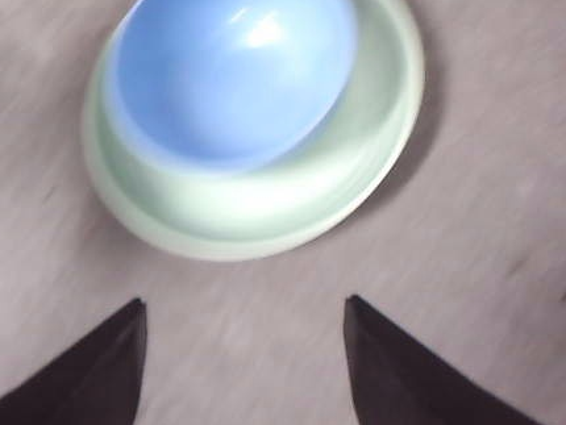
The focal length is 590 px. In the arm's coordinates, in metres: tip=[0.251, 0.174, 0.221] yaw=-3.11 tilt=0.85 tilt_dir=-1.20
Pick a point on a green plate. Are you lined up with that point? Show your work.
Green plate: at (267, 209)
Spot straight below the gripper: (378, 388)
Error right in the image: about -0.051 m
Error up in the image: about 0.093 m
Image right, in the arm's axes = (cos(yaw), sin(yaw)) = (cos(-3.11), sin(-3.11)) = (-1.000, -0.032)
Image up, in the arm's axes = (-sin(yaw), cos(yaw)) = (0.032, -1.000)
Move = error right * image right + error up * image up = -0.051 * (-1.000, -0.032) + 0.093 * (0.032, -1.000) = (0.054, -0.091) m
Target = tip + move = (0.251, 0.174) + (0.054, -0.091) = (0.305, 0.083) m
Length of the move = sqrt(0.054^2 + (-0.091)^2) = 0.106 m
Lined up (within 0.02 m)? 0.106 >= 0.02, so no
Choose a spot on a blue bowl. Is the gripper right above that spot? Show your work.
Blue bowl: at (233, 54)
Spot straight below the gripper: (378, 388)
Error right in the image: about -0.069 m
Error up in the image: about 0.193 m
Image right, in the arm's axes = (cos(yaw), sin(yaw)) = (cos(-3.11), sin(-3.11)) = (-1.000, -0.032)
Image up, in the arm's axes = (-sin(yaw), cos(yaw)) = (0.032, -1.000)
Move = error right * image right + error up * image up = -0.069 * (-1.000, -0.032) + 0.193 * (0.032, -1.000) = (0.075, -0.191) m
Target = tip + move = (0.251, 0.174) + (0.075, -0.191) = (0.326, -0.017) m
Length of the move = sqrt(0.075^2 + (-0.191)^2) = 0.205 m
Lined up (within 0.02 m)? 0.205 >= 0.02, so no
